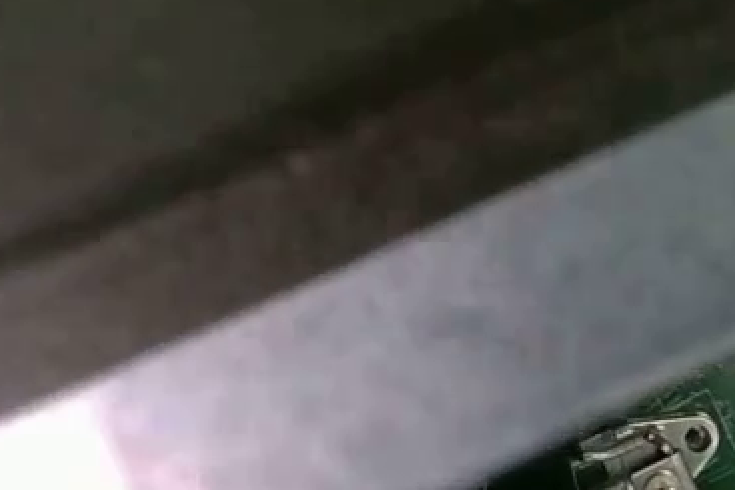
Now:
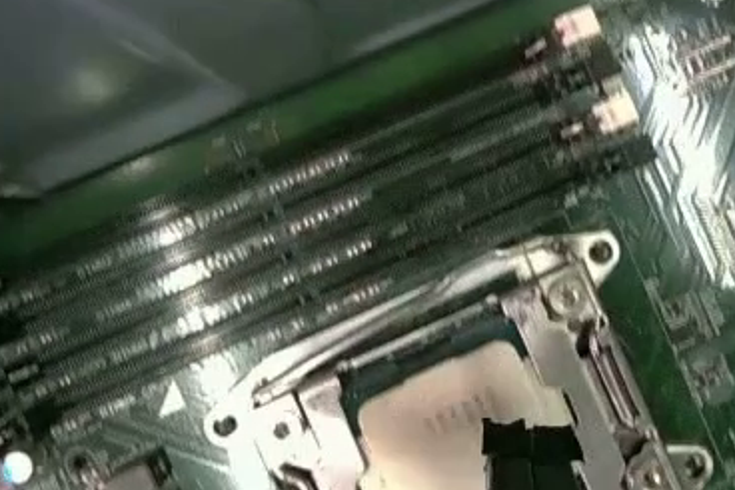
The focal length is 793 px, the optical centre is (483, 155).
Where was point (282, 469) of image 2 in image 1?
out of view
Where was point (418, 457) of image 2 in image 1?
out of view
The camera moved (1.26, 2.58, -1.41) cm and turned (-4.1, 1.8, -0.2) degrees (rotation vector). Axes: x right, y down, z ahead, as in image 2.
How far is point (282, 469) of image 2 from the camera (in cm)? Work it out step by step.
In image 1: out of view, so can't triangulate
Depth ~ 17.7 cm
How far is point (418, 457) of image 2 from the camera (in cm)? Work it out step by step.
In image 1: out of view, so can't triangulate
Depth ~ 17.6 cm
